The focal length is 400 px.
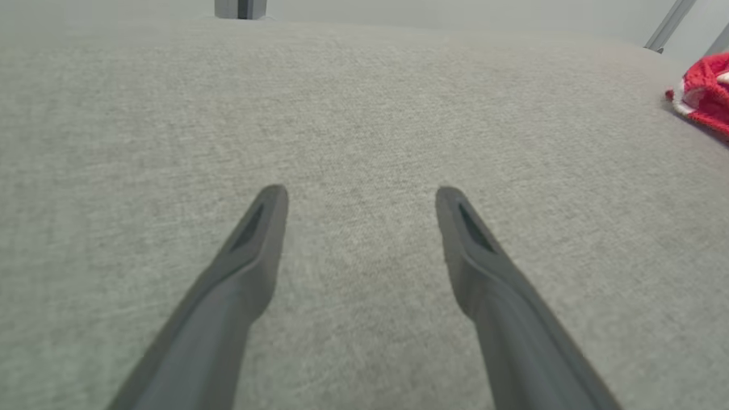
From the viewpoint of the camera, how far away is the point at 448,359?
0.10m

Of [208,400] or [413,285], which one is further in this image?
[413,285]

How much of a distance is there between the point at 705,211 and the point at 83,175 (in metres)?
0.26

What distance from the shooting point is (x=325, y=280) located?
113mm

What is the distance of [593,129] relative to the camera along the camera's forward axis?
0.697 ft

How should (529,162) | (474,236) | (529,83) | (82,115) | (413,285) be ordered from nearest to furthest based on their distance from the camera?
(474,236)
(413,285)
(82,115)
(529,162)
(529,83)

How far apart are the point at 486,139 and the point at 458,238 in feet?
0.36

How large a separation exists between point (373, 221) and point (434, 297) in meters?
0.03

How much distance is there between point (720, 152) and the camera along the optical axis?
23.4 centimetres

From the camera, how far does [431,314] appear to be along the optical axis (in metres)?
0.11

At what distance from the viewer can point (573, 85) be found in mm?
255

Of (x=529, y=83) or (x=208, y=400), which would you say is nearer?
(x=208, y=400)

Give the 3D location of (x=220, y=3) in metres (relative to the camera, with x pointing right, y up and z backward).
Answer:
(-0.186, 0.260, -0.489)

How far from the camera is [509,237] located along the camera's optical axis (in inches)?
5.47

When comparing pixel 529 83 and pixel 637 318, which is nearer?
pixel 637 318

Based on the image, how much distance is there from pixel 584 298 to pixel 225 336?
0.365 feet

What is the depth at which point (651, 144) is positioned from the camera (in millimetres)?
216

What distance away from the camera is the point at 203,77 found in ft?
0.57

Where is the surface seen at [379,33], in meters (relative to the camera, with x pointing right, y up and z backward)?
(0.010, 0.118, -0.261)

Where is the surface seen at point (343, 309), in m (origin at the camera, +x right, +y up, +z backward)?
(-0.006, -0.028, -0.108)

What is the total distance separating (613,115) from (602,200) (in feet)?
0.33

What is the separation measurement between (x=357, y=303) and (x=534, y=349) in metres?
0.06

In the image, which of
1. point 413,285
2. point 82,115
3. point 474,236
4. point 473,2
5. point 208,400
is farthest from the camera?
point 473,2
